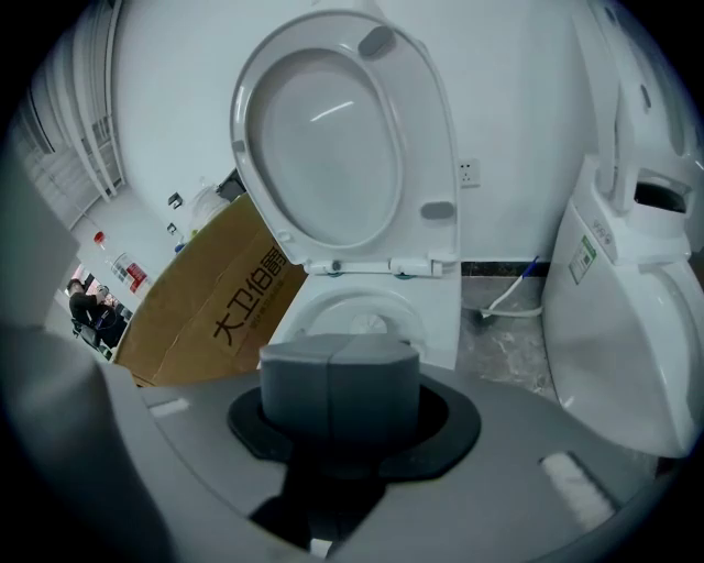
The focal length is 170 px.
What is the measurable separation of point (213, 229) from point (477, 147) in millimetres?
729

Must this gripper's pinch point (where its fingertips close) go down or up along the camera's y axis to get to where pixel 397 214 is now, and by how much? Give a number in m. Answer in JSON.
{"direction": "up", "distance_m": 0.137}

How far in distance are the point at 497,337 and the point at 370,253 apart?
1.816 feet

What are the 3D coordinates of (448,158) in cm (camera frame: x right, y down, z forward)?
(9.6, -12.3, 13.4)

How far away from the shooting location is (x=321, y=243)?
302mm

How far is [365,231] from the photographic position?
0.262m

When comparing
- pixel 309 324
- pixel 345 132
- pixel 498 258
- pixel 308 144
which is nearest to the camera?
pixel 345 132

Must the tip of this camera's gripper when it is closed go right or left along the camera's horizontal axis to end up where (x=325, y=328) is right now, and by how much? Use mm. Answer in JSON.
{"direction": "left", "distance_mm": 68}

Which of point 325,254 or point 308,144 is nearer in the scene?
point 308,144

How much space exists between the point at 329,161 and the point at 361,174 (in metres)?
0.051

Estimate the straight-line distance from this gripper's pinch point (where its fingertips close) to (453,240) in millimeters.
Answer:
195

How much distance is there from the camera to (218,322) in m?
0.375

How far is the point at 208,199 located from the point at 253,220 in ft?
0.509

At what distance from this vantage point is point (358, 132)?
160 millimetres

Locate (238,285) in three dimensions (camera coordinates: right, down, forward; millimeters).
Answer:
(-343, 19, 429)

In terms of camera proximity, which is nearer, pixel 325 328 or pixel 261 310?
pixel 325 328

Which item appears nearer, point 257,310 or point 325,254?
point 325,254

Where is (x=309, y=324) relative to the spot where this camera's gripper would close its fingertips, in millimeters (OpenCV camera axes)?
(-103, 59, 280)

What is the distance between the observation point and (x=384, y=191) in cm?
20.2

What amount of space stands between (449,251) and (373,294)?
0.578 ft

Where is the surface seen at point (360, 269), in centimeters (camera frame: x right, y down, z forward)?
(1.1, -1.9, 33.7)

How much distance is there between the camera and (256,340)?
0.472 m

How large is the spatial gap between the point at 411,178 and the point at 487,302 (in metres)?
0.623

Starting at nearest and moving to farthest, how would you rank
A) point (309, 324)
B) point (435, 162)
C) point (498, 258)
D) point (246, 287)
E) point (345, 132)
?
point (435, 162) → point (345, 132) → point (309, 324) → point (246, 287) → point (498, 258)

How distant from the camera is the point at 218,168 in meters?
0.582

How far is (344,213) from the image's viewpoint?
0.257 metres

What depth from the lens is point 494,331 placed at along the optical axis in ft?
1.540
